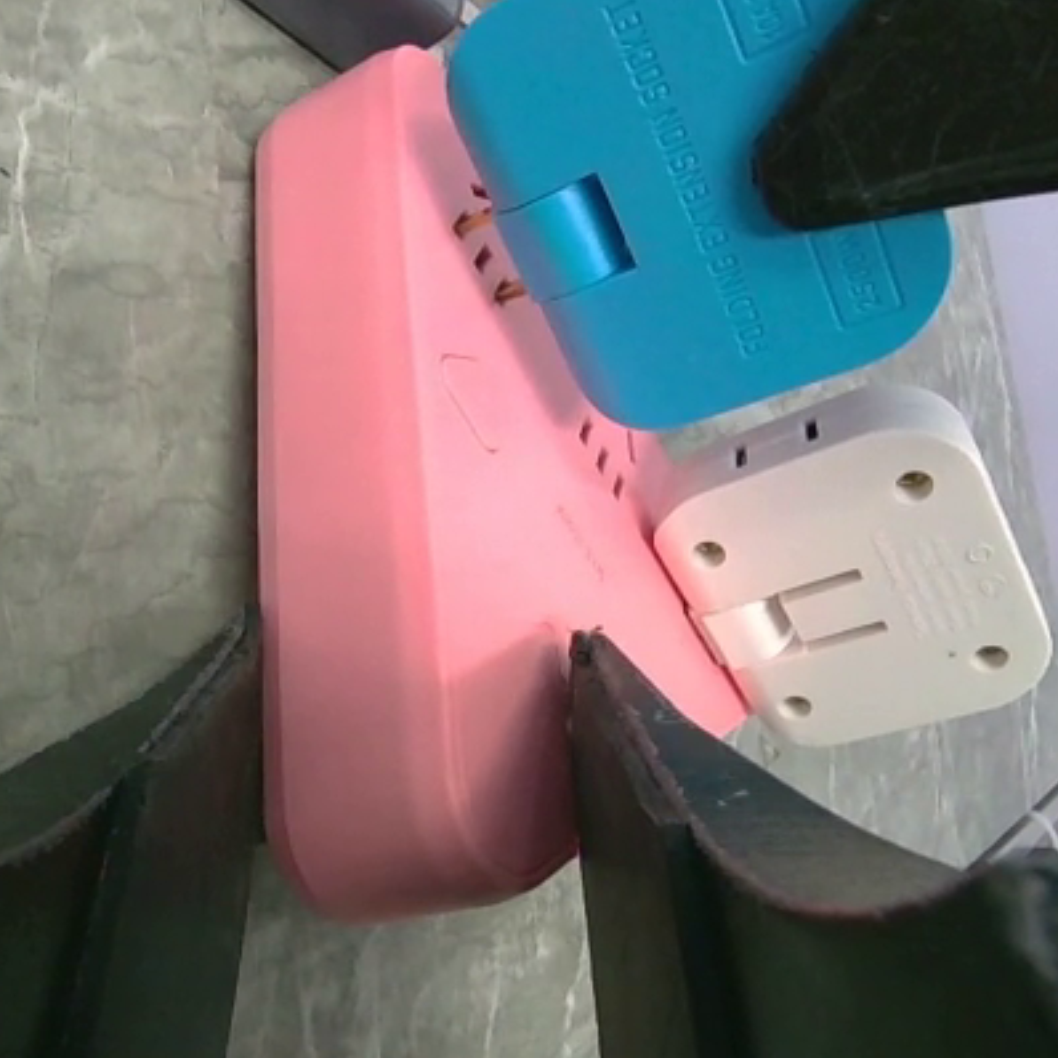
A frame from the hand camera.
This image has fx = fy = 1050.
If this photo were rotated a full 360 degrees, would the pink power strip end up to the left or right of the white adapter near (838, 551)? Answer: left
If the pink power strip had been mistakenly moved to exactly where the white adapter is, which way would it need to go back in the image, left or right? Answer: left
